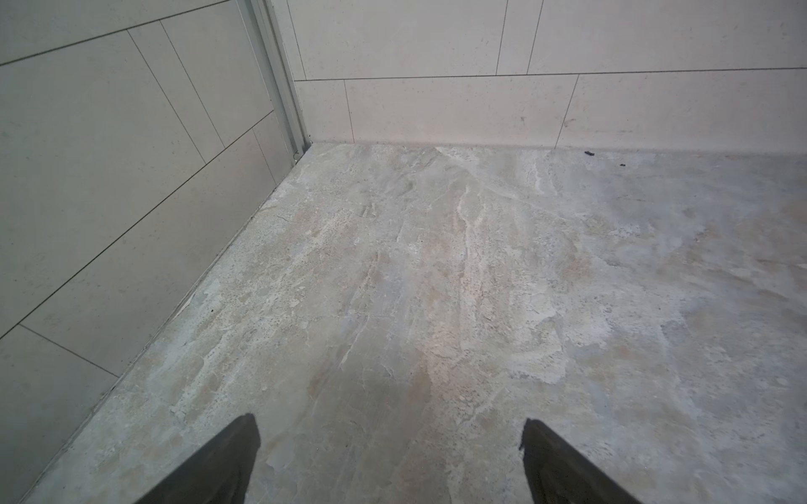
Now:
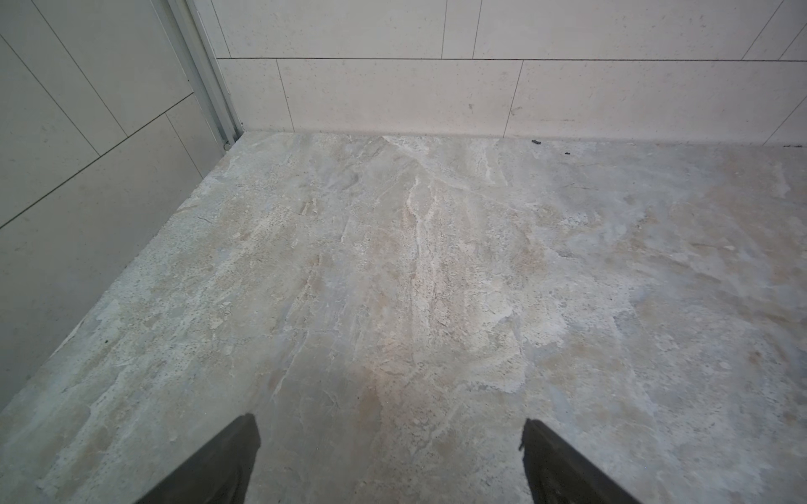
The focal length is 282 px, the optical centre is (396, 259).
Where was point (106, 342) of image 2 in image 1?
[212, 311]
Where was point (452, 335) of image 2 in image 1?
[496, 329]
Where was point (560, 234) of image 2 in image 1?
[610, 244]
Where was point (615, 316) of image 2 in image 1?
[663, 325]
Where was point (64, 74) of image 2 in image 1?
[190, 100]
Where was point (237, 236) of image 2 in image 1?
[309, 233]
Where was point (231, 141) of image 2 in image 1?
[300, 151]
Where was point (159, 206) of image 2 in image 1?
[245, 205]
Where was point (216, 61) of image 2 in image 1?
[293, 82]
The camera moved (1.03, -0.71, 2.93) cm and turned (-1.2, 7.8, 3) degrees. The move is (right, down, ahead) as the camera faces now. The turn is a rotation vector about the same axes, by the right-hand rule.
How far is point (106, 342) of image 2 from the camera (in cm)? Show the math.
Same point in image 1: (212, 311)
Lens distortion: small
Corrected for the turn = (212, 311) rotated by (1.2, -7.8, -3) degrees = (156, 322)
Parallax in x = 156 - 106 = 50 px
Pixels from centre = 156 - 396 = -240 px
Depth = (focal length · move right - pixels from centre · move ahead) / parallax = (282 · 1.03 - (-240) · 2.93) / 50 = (290.46 - (-703.2)) / 50 = 993.66 / 50 = 19.9 cm
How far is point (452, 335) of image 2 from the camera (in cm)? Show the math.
Same point in image 1: (496, 329)
Lens distortion: small
Corrected for the turn = (496, 329) rotated by (1.2, -7.8, -3) degrees = (457, 316)
Parallax in y = 316 - 335 = -19 px
Pixels from centre = 316 - 259 = 57 px
Depth = (focal length · move down - pixels from centre · move ahead) / parallax = (282 · (-0.71) - 57 · 2.93) / (-19) = (-200.22 - 167.01) / (-19) = -367.23 / (-19) = 19.3 cm
